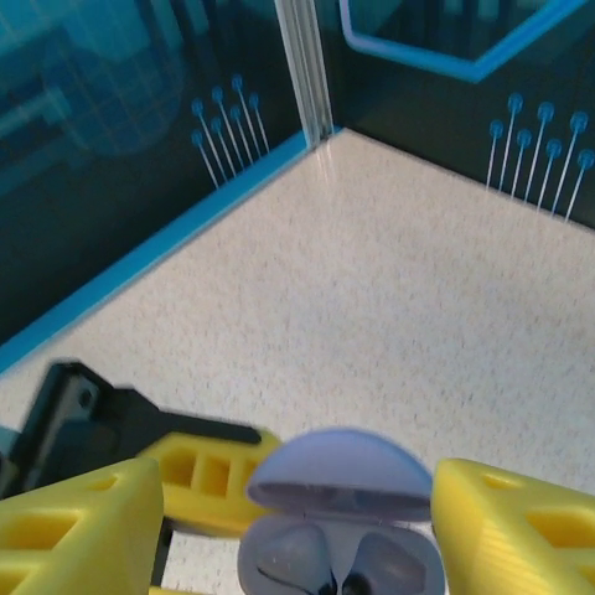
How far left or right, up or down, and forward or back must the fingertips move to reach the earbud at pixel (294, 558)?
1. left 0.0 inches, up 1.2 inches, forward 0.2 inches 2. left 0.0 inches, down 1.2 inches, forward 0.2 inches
2.
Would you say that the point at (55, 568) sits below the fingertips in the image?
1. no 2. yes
2.
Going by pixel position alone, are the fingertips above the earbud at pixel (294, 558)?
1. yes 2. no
1.
